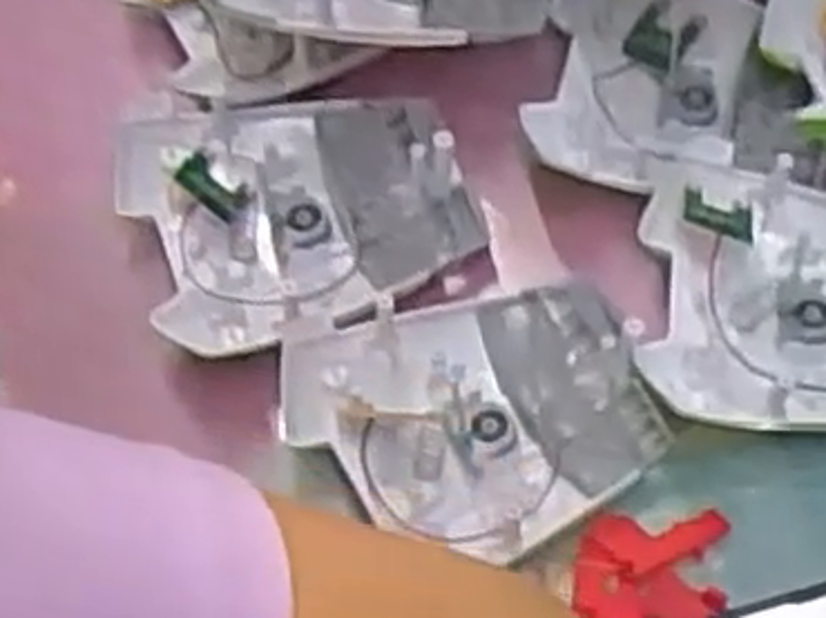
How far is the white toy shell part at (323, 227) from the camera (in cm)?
49.9
